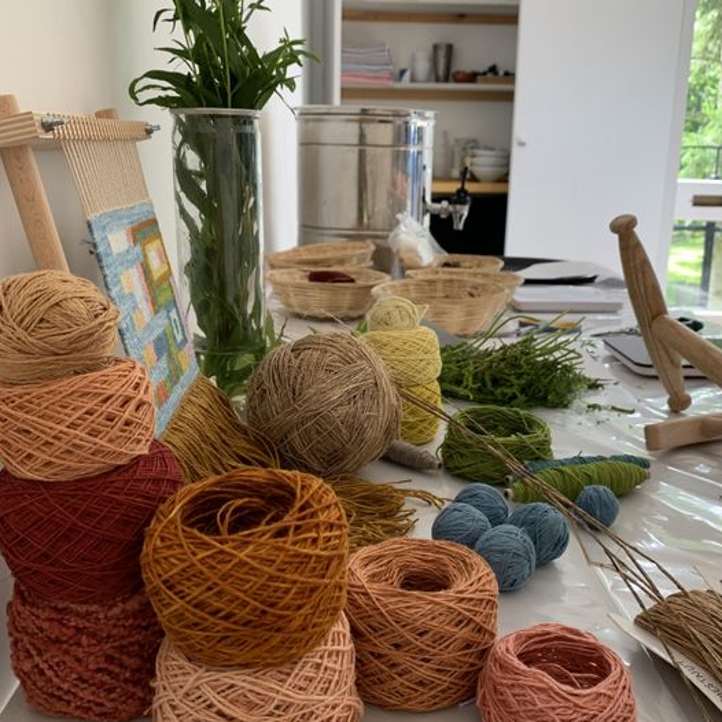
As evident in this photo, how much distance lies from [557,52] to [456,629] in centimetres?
308

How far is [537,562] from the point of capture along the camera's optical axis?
2.22ft

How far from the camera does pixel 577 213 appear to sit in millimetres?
3371

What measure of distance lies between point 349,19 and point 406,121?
1939 mm

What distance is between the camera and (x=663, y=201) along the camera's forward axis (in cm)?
338

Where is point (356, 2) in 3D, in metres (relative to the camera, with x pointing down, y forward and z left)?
(-1.41, 3.35, 0.02)

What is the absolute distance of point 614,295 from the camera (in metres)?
1.73

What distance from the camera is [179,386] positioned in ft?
2.45

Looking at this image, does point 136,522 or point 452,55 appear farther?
point 452,55

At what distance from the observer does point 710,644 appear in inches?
20.7

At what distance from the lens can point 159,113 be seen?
111 cm

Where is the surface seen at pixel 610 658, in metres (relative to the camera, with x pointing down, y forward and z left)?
(0.18, 0.51, -0.15)

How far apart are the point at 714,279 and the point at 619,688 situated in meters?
3.83

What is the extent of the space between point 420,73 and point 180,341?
3.00m

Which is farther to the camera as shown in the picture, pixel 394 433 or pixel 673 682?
pixel 394 433

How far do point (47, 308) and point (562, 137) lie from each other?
3.10 metres

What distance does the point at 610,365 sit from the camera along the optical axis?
1.32m

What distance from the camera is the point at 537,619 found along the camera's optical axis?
61cm

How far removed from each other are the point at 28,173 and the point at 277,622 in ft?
1.15

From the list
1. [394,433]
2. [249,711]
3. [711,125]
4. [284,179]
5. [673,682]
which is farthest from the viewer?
[711,125]

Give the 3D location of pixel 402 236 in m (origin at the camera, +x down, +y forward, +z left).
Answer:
(-0.25, 1.73, -0.09)

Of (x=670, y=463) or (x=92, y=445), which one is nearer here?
(x=92, y=445)

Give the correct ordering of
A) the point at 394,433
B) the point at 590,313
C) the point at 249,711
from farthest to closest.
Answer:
the point at 590,313 > the point at 394,433 > the point at 249,711
